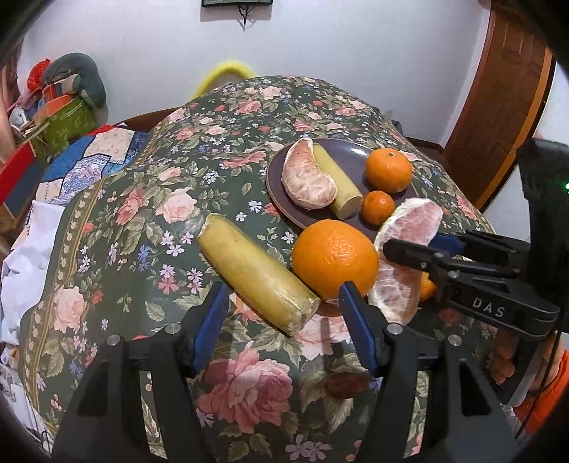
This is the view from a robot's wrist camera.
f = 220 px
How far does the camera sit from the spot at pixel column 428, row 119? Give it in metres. 1.58
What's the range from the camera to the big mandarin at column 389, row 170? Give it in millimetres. 234
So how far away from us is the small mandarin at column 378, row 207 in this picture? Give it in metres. 0.21
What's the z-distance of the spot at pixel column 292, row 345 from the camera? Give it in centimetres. 14
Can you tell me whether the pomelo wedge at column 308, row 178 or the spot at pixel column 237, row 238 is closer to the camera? spot at pixel column 237, row 238
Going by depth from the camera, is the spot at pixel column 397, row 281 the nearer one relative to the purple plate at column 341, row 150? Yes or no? Yes
